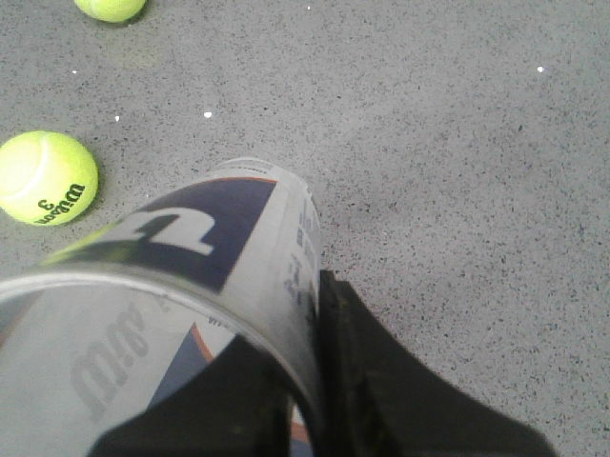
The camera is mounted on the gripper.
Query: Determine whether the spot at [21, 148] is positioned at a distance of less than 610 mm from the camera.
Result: Yes
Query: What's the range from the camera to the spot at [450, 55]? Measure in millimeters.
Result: 416
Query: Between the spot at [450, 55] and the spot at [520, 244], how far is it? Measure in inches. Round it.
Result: 7
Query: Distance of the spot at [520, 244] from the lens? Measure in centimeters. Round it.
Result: 36
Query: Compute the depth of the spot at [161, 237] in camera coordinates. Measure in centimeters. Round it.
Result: 10
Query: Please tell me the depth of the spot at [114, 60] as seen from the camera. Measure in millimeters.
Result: 412
